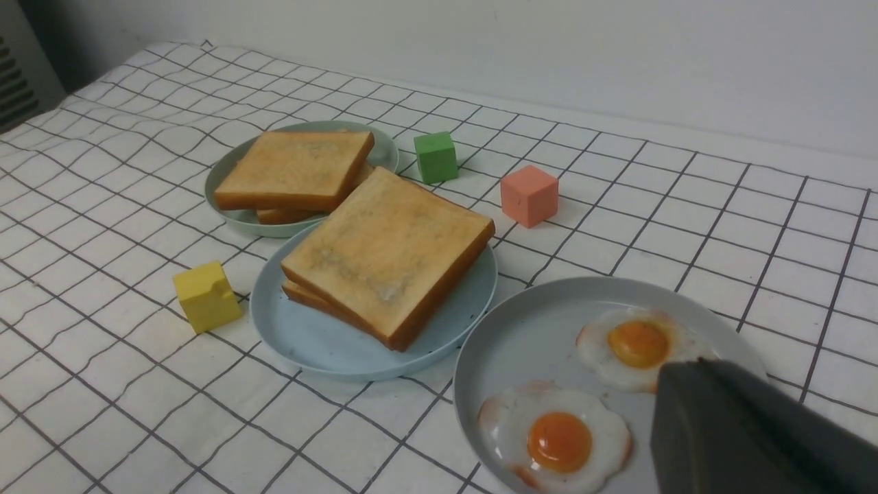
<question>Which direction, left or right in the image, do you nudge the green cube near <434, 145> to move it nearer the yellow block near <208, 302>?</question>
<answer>Left.</answer>
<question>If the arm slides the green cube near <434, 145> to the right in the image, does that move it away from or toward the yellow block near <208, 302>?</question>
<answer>Away from.</answer>
